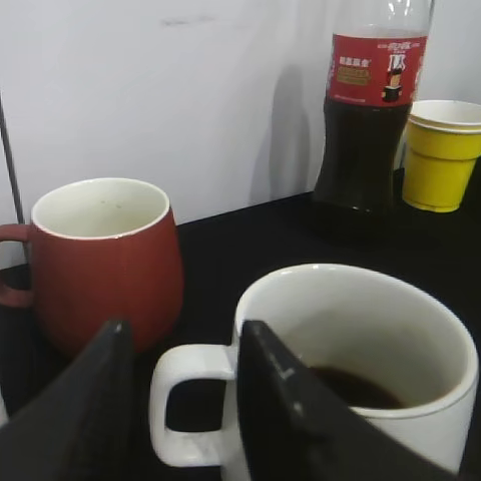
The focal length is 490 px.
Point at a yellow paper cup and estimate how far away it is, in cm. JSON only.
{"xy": [447, 130], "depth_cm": 40.1}
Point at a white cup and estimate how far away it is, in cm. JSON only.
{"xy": [354, 320], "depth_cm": 21.0}
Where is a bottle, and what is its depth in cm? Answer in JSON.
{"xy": [380, 34], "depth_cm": 32.6}
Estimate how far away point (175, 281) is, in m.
0.28
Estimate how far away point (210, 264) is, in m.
0.37
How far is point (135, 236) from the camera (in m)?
0.25
